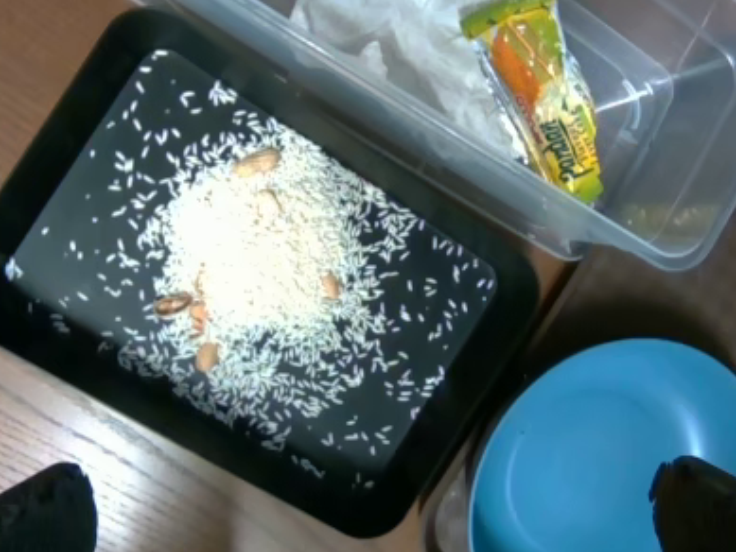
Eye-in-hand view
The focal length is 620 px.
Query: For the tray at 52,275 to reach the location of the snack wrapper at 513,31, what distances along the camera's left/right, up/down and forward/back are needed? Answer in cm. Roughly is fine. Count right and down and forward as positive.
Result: (25, -13, -1)
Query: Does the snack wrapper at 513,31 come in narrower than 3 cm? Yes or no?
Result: no
